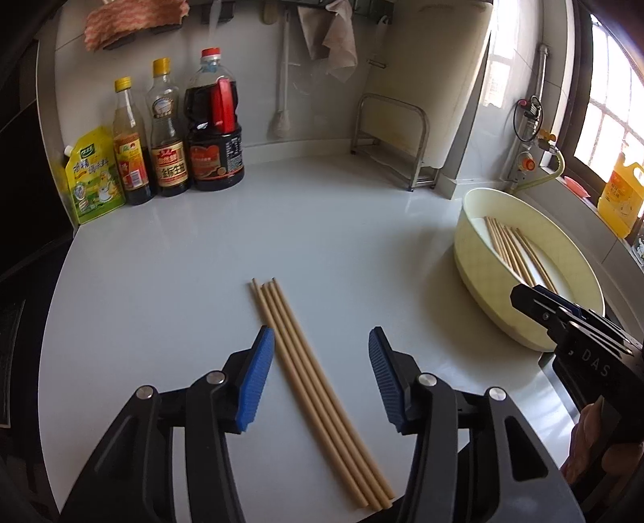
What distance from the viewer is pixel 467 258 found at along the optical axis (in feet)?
0.833

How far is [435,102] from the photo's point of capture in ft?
1.075

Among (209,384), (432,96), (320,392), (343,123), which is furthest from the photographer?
(343,123)

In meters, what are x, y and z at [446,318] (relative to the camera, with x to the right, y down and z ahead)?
(0.138, 0.053, 0.243)

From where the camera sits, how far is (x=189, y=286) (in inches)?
9.70

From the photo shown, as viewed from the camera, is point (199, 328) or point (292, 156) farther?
point (292, 156)

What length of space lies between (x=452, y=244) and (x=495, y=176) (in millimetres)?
384

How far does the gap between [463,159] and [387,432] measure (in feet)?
1.599

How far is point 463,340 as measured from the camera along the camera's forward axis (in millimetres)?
224

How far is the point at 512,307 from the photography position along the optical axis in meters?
0.196

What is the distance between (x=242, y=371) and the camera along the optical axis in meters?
0.080

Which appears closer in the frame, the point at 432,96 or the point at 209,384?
the point at 209,384

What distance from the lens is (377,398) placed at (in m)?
0.181

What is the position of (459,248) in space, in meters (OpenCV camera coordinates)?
(0.174, -0.027, 0.276)

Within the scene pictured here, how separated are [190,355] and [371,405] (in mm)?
164

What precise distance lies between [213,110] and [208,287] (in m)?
0.283

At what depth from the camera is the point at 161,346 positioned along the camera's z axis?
0.192m

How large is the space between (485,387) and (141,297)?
38.2 centimetres

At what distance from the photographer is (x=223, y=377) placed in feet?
0.244

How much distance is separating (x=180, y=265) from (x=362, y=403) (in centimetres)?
25.1

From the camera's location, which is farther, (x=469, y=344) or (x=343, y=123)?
(x=343, y=123)

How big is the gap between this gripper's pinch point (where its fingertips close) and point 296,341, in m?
0.087

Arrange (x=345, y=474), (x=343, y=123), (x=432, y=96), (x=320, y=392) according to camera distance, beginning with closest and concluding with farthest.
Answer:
(x=345, y=474) < (x=320, y=392) < (x=432, y=96) < (x=343, y=123)

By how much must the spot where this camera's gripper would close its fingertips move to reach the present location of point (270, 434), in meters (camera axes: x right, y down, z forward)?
(-0.038, 0.090, 0.024)

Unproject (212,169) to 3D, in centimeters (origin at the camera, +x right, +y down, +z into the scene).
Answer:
(-18.4, -17.0, 36.4)

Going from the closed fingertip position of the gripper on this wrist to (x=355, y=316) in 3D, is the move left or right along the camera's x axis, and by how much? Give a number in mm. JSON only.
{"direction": "right", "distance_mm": 34}

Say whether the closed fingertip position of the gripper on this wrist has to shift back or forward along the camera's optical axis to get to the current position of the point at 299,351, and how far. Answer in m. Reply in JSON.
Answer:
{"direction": "forward", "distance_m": 0.073}
